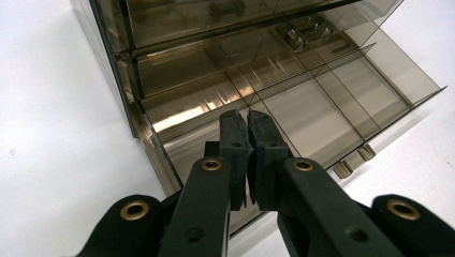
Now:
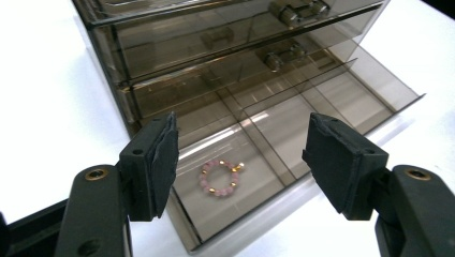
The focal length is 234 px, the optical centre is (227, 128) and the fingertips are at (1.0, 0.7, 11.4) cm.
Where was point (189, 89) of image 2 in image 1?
[195, 66]
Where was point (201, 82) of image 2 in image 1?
[208, 59]
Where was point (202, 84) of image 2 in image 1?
[209, 60]
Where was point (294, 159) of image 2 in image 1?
[308, 148]
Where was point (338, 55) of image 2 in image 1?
[354, 38]
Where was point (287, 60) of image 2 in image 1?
[309, 39]
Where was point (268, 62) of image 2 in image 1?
[290, 40]
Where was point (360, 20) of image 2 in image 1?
[384, 1]
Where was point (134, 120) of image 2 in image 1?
[135, 99]
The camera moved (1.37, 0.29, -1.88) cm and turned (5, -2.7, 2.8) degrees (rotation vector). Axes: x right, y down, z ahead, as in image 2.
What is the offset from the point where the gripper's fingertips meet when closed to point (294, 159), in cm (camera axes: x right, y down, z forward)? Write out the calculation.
In image 1: (308, 148)
Lens distortion: small
Without the rotation = (308, 148) rotated by (-5, 2.7, -2.8) degrees = (323, 165)
Parallax in x = 323 − 294 = 29 px
Pixels from centre = 323 − 227 = 96 px
Depth = (focal length × move right − pixels from centre × move ahead) / parallax = (234 × 1.37 − 96 × (-1.88)) / 29 = (320.58 − (-180.48)) / 29 = 501.06 / 29 = 17.3 cm
Right of the camera = (x − centre x) × depth / focal length = (294 − 227) × 17.3 / 234 = 5.0 cm
Down from the camera = (y − centre y) × depth / focal length = (159 − 128) × 17.3 / 234 = 2.3 cm
From the fingertips = (right, down, depth) − fingertips = (5.0, 2.3, 17.3) − (1.0, 0.7, 11.4) = (4.0, 1.6, 5.9) cm
Is that point where the fingertips would close? no
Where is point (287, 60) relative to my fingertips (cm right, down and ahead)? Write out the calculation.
In image 1: (309, 39)
Lens distortion: small
Without the rotation = (309, 39) rotated by (-5, 2.7, -2.8) degrees = (315, 56)
Parallax in x = 315 − 287 = 28 px
Pixels from centre = 315 − 227 = 88 px
Depth = (focal length × move right − pixels from centre × move ahead) / parallax = (234 × 1.37 − 88 × (-1.88)) / 28 = (320.58 − (-165.44)) / 28 = 486.02 / 28 = 17.4 cm
Right of the camera = (x − centre x) × depth / focal length = (287 − 227) × 17.4 / 234 = 4.5 cm
Down from the camera = (y − centre y) × depth / focal length = (60 − 128) × 17.4 / 234 = -5.1 cm
From the fingertips = (right, down, depth) − fingertips = (4.5, -5.1, 17.4) − (1.0, 0.7, 11.4) = (3.5, -5.8, 6.0) cm
Is that point where the fingertips would close? no
